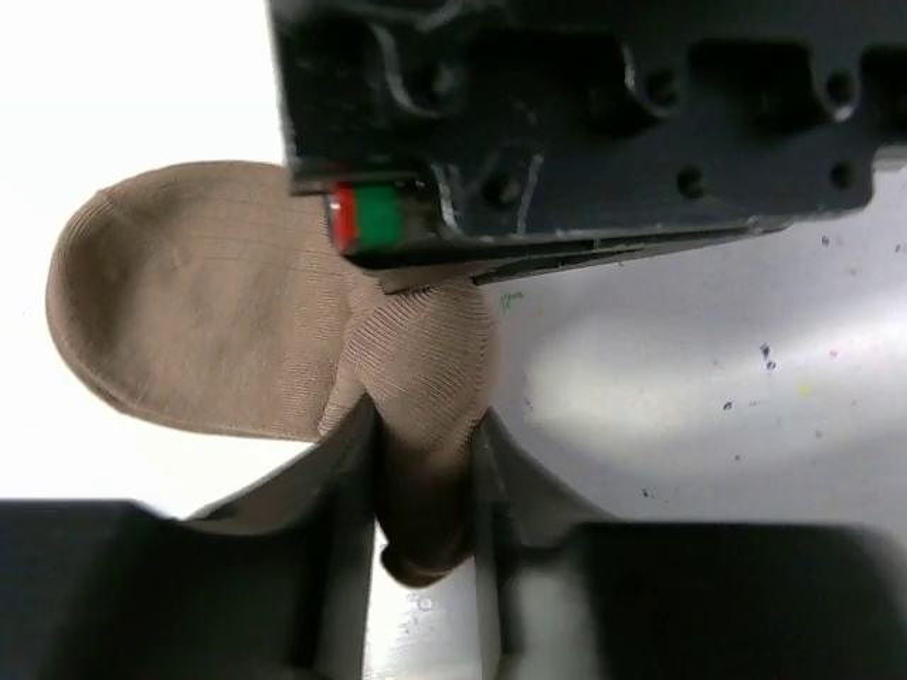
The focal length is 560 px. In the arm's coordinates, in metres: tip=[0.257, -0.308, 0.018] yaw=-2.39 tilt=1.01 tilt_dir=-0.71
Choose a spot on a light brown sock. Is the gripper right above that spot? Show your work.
Light brown sock: pixel (209, 312)
Where the gripper would land: (429, 409)
Offset right in the image ≈ -0.073 m
Offset up in the image ≈ 0.030 m
Image right, in the arm's axes = (cos(yaw), sin(yaw)) = (cos(-2.39), sin(-2.39)) = (-0.731, -0.683)
Image up, in the arm's axes = (-sin(yaw), cos(yaw)) = (0.683, -0.731)
Move = offset right × image right + offset up × image up = -0.073 × (-0.731, -0.683) + 0.030 × (0.683, -0.731) = (0.074, 0.028) m
New position = tip + move = (0.257, -0.308) + (0.074, 0.028) = (0.331, -0.280) m
Length of the move = √(0.074² + 0.028²) = 0.079 m
Lined up (within 0.02 m)? 0.079 ≥ 0.02, so no
